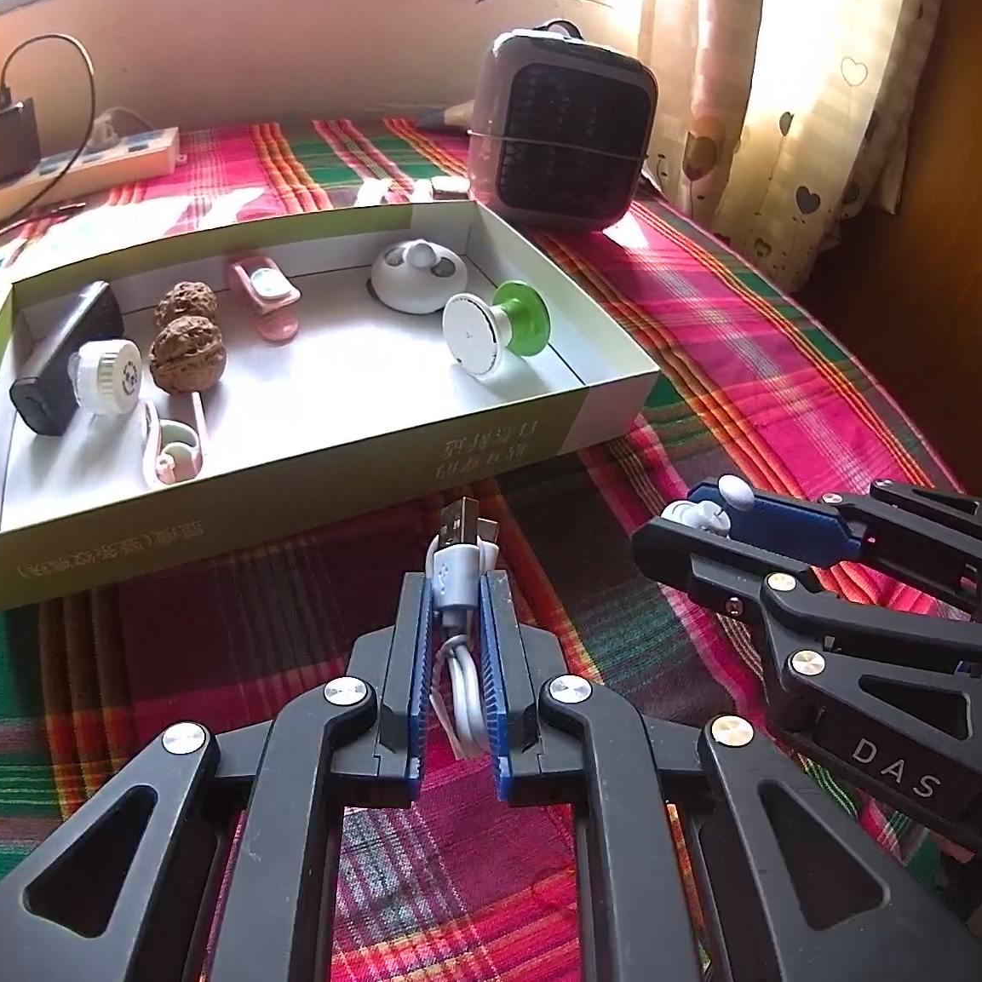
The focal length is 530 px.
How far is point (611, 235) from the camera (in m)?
0.348
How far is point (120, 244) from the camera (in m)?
0.251
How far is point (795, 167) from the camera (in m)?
0.634
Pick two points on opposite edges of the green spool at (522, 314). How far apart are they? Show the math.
Actual size: about 3.3 cm
Endpoints: (510, 280), (536, 353)
Size in pixels = sqrt((536 - 510)^2 + (353 - 280)^2) = 77 px
